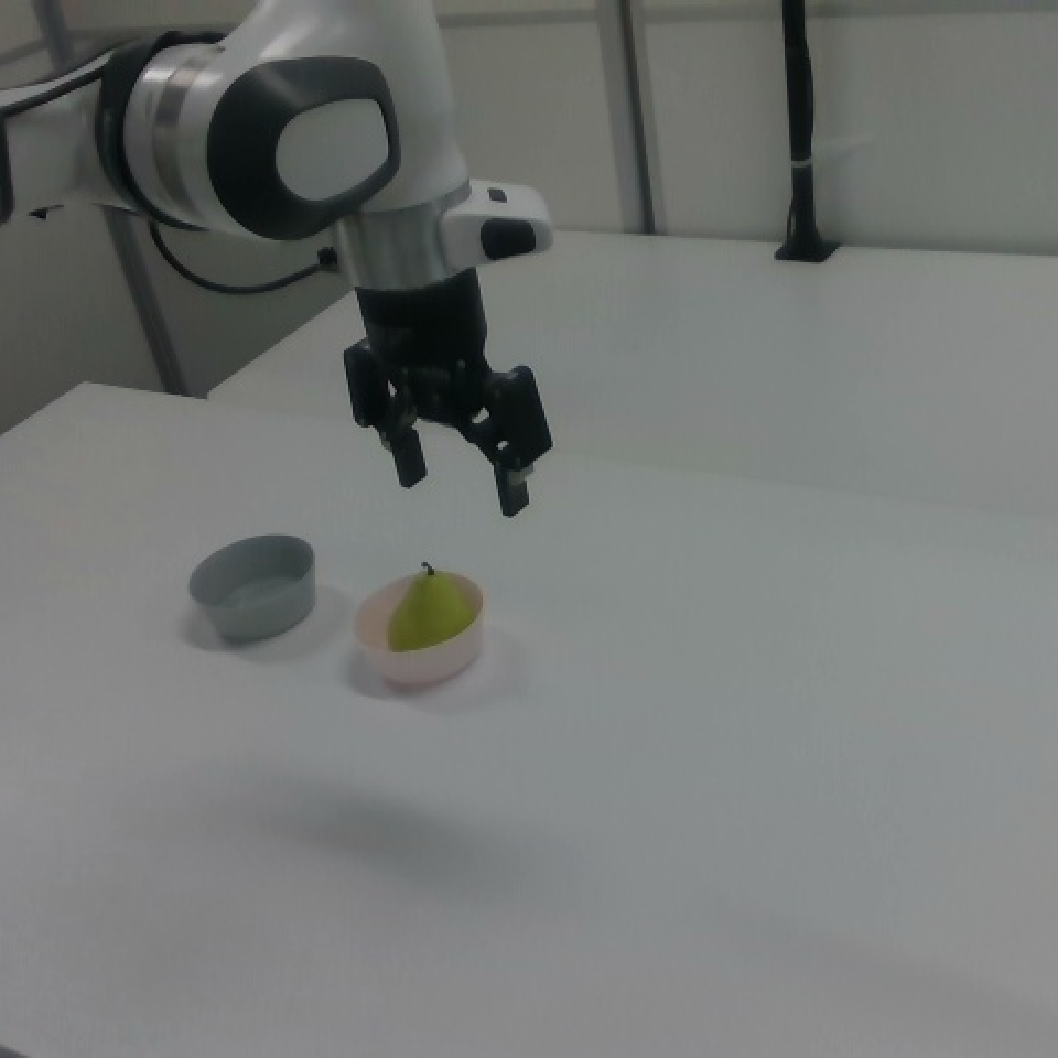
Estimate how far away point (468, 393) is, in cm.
83.4
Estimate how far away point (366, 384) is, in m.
0.892
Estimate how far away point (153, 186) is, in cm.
70.2
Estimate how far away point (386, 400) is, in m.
0.917
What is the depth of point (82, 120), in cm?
71.1
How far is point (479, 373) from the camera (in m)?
0.837
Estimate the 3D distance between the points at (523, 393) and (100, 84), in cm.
28.9
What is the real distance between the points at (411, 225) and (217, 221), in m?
0.114
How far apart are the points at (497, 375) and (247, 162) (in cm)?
21.6
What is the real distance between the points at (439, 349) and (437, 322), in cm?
1.7
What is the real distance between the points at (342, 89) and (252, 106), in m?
0.050
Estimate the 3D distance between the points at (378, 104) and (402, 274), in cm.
10.7
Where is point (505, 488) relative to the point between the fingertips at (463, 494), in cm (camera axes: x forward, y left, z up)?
-4.5, -3.2, 0.3
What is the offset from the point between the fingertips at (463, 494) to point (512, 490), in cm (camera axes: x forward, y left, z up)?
-4.3, -3.6, 0.2
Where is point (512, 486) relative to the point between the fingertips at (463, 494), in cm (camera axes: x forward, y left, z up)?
-4.6, -3.6, 0.5
